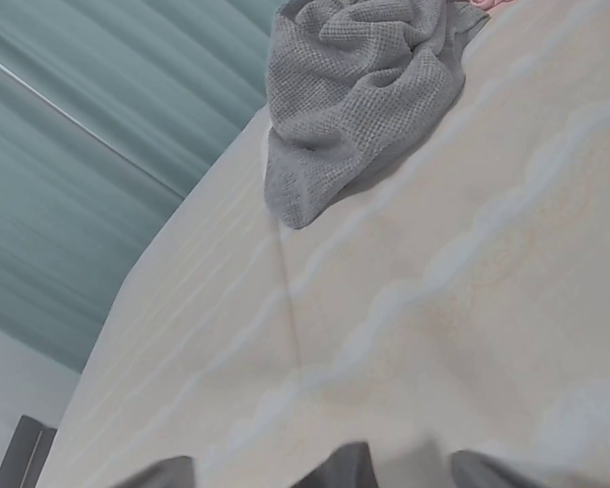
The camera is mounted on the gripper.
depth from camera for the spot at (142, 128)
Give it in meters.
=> 1.416m
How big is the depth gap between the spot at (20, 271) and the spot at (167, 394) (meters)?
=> 1.428m
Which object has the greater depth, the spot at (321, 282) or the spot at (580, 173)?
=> the spot at (321, 282)
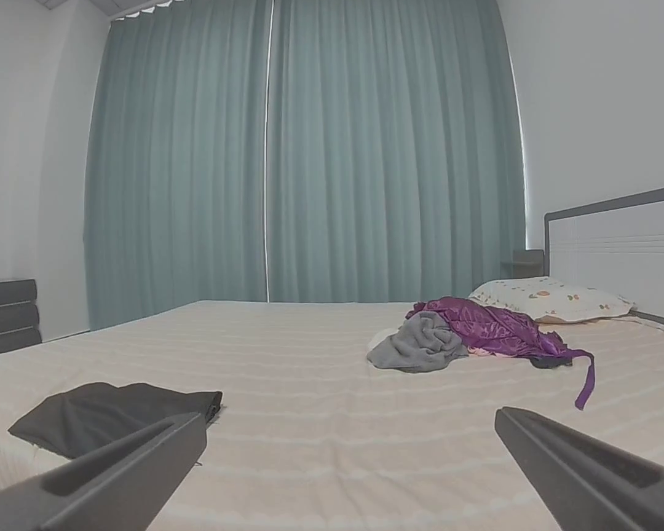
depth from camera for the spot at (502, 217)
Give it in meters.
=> 1.865m
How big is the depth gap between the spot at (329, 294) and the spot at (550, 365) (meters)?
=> 1.405m
